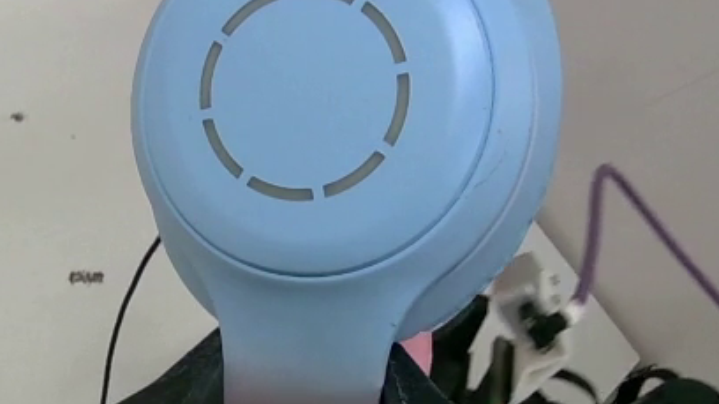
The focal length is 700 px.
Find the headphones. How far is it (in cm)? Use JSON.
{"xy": [348, 103], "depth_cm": 10.5}
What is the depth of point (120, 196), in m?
0.626
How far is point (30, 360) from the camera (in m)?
0.520
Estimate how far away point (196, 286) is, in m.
0.118
